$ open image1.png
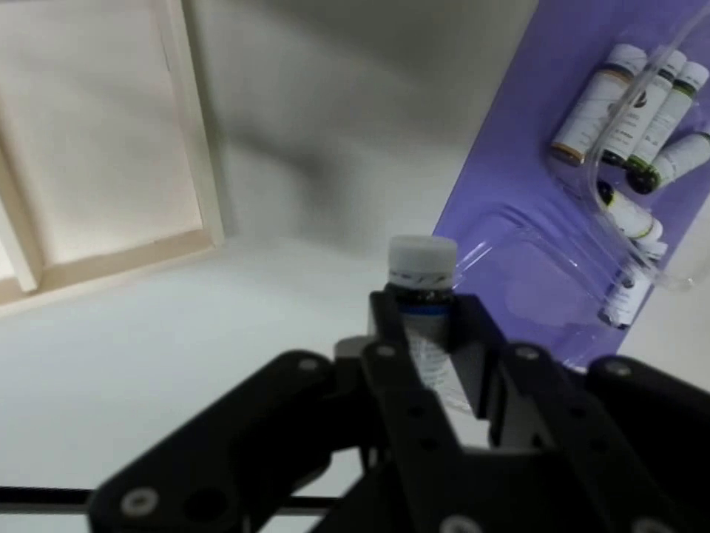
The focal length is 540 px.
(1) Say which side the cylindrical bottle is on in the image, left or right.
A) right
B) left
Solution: A
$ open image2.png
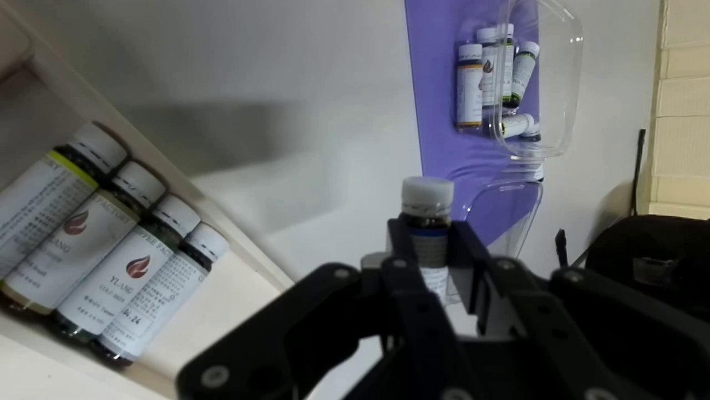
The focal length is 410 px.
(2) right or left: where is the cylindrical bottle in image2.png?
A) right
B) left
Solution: B
